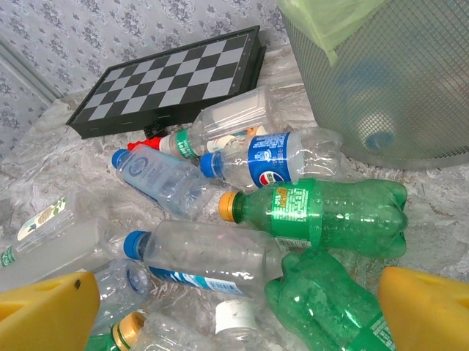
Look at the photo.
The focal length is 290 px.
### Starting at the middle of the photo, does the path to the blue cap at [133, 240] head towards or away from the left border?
towards

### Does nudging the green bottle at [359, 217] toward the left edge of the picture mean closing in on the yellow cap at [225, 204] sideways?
yes

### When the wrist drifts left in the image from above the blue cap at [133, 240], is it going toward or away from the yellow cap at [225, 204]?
away from

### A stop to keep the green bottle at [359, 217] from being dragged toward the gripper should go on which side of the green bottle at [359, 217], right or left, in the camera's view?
left

